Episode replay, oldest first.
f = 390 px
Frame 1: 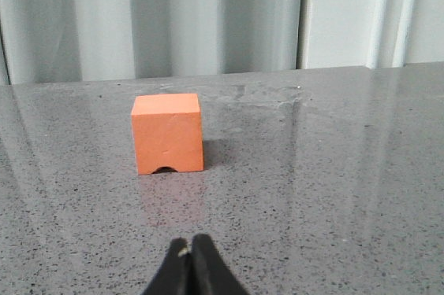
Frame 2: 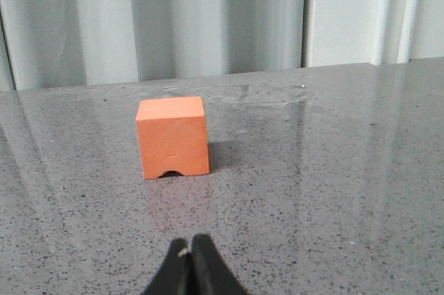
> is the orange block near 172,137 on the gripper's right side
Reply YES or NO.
NO
